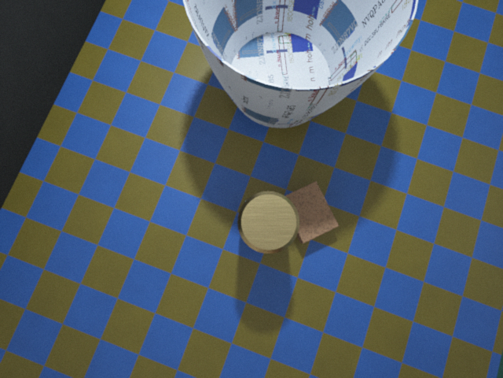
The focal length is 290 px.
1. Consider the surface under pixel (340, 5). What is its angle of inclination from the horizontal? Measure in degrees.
79
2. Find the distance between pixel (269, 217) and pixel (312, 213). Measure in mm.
115
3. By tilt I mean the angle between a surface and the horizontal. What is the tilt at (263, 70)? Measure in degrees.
0
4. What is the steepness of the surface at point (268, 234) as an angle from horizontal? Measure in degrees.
0
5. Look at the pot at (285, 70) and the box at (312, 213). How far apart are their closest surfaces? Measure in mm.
84
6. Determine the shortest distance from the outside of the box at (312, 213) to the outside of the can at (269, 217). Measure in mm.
4
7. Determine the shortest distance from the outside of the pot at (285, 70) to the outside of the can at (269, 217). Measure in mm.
90
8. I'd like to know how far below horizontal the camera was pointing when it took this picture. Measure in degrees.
81
